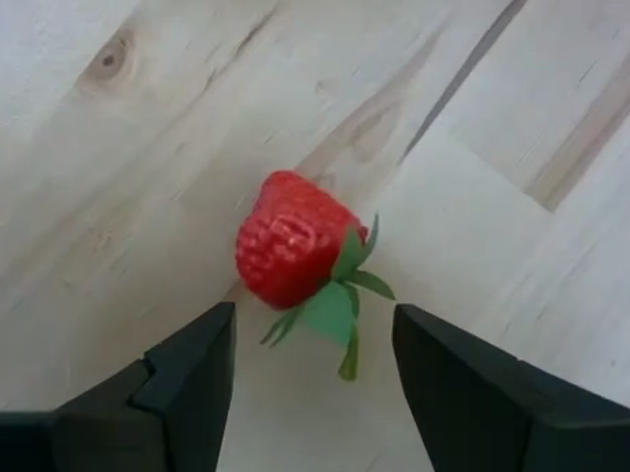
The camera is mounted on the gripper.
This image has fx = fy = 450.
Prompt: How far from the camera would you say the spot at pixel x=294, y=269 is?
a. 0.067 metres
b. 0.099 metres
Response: b. 0.099 metres

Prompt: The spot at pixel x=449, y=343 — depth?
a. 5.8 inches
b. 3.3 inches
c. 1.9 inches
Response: b. 3.3 inches

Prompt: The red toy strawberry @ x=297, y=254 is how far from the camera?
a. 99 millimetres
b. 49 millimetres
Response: a. 99 millimetres

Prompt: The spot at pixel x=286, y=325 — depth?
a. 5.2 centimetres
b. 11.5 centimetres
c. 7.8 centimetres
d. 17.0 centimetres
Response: b. 11.5 centimetres

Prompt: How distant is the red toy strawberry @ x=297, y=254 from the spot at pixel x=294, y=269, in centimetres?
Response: 0.4 centimetres

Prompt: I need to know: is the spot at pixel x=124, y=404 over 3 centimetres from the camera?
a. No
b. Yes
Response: b. Yes

